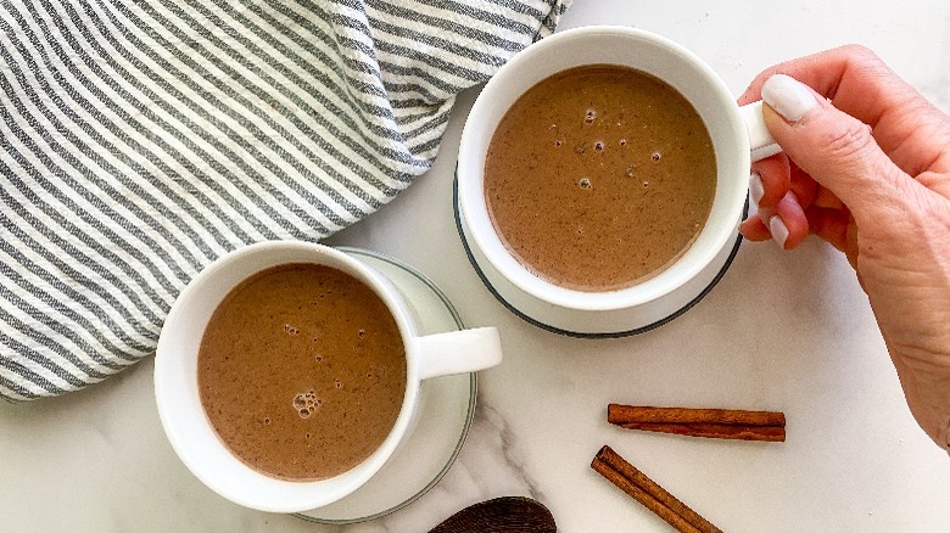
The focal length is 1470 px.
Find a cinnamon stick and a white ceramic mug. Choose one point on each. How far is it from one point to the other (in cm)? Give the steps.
Cinnamon stick: at (700, 421), depth ≈ 62.5 cm
White ceramic mug: at (191, 409), depth ≈ 57.9 cm
Gap across the image ≈ 20.8 cm
Depth gap = 62.5 − 57.9 = 4.6 cm
Distance = √(gap across the image² + depth gap²) = √(20.8² + 4.6²) = 21.3 cm
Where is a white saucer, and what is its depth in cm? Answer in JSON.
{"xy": [431, 415], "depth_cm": 62.5}
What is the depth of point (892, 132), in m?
0.587
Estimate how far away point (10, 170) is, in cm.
62.1
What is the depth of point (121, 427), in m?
0.646
